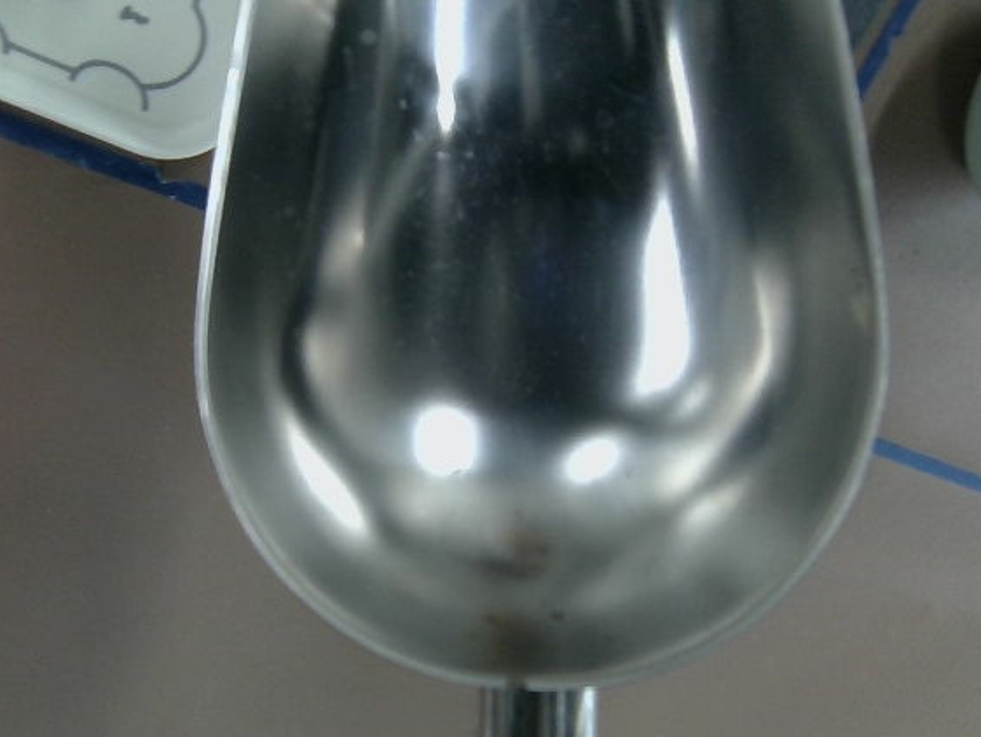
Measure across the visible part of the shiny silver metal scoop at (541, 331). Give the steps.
Actual size ≈ 12.0 cm
Opposite edges: (198, 331), (882, 331)
Size in pixels = 882 - 198 = 684 px
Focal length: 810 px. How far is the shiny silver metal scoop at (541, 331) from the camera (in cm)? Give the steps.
Distance from the camera = focal length * actual size / size in pixels = 810 * 12.0 / 684 = 14.2 cm
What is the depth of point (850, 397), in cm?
14.0
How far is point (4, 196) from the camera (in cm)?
31.3
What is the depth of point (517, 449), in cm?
13.6
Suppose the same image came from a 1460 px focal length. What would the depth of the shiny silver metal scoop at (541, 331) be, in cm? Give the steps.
Distance from the camera = focal length * actual size / size in pixels = 1460 * 12.0 / 684 = 25.6 cm
